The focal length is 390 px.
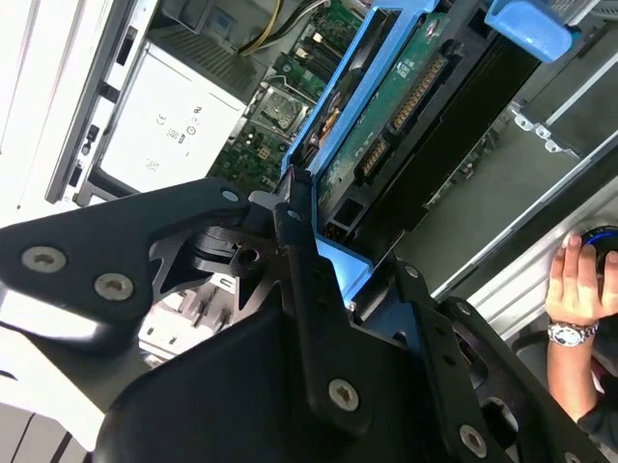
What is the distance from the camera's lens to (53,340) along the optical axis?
0.204 ft

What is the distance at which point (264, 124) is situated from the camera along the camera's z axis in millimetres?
420

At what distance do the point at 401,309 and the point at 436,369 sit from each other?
27 mm

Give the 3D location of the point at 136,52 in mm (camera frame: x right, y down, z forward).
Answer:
(-115, -119, 256)

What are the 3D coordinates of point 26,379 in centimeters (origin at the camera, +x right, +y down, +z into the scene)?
(-4.8, 2.6, 6.4)

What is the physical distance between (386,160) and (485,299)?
1.790 ft

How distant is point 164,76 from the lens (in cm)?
27.1

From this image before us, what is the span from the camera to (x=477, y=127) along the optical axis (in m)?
0.111

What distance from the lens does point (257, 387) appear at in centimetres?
6.6

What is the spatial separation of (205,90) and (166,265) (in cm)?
21.5

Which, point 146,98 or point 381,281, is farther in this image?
point 146,98

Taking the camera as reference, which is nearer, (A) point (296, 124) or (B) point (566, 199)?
(B) point (566, 199)

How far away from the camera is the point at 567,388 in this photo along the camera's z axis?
0.667 m

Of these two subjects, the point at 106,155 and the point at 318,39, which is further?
the point at 318,39

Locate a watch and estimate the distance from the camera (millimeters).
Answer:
(568, 335), 573 millimeters

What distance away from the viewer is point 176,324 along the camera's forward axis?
0.631m

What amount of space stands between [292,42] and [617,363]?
3.245 feet

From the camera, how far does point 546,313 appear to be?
0.641 meters
